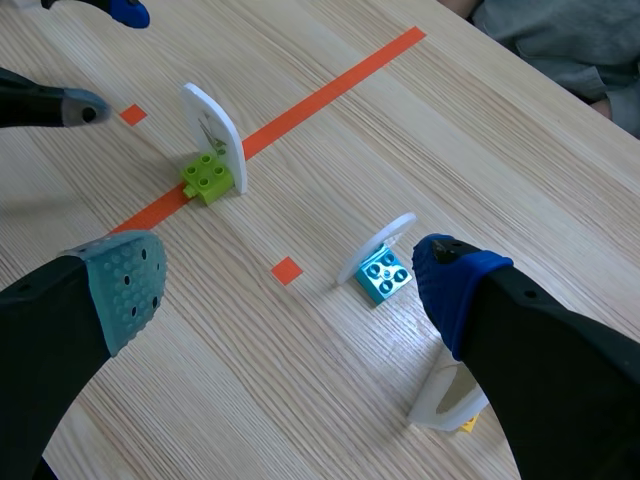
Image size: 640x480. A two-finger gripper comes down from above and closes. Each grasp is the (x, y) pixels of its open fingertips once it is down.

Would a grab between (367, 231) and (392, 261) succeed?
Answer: Yes

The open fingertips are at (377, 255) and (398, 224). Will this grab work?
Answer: No

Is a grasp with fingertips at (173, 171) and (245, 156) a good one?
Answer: No

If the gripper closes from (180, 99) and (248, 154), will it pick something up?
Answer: Yes

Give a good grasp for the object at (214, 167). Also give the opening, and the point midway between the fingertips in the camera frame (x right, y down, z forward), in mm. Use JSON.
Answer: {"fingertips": [[187, 142], [237, 112]], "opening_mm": 46, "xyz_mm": [-86, -85, 298]}

